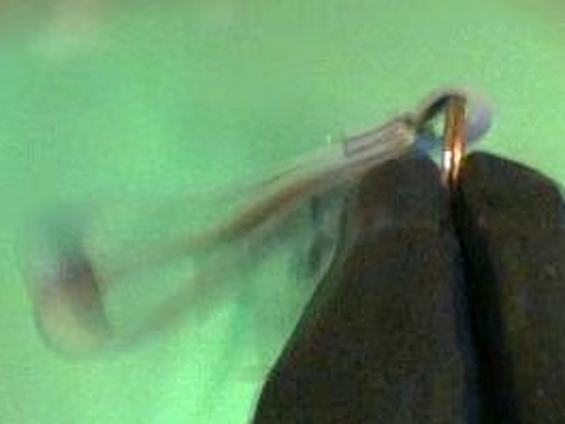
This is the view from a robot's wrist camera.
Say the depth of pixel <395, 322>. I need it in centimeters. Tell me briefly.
Pixel <395, 322> sits 7 centimeters from the camera.
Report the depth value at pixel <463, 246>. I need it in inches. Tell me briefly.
The distance from the camera to pixel <463, 246> is 3 inches.
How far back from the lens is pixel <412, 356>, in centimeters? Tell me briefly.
In camera coordinates, pixel <412, 356> has a depth of 7 centimeters.
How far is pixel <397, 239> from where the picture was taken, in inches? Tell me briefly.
The z-distance from the camera to pixel <397, 239> is 3 inches.
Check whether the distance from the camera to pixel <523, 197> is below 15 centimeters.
yes
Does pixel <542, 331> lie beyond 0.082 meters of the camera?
no
